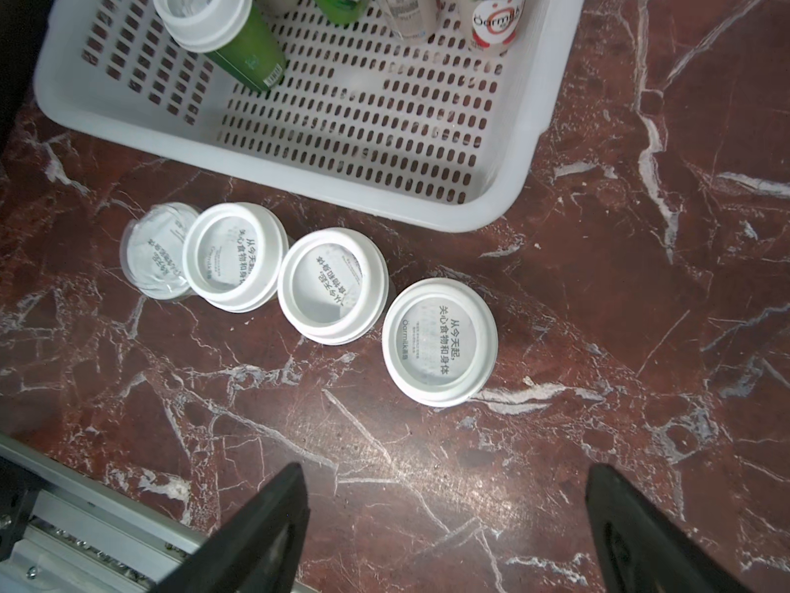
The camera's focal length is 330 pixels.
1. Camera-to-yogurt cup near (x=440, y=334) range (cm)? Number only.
21
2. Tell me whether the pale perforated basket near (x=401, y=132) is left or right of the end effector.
left
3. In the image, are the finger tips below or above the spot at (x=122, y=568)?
above
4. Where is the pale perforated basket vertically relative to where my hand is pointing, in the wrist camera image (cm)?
7 up
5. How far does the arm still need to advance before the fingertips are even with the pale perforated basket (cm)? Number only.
26
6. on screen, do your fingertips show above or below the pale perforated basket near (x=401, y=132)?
below
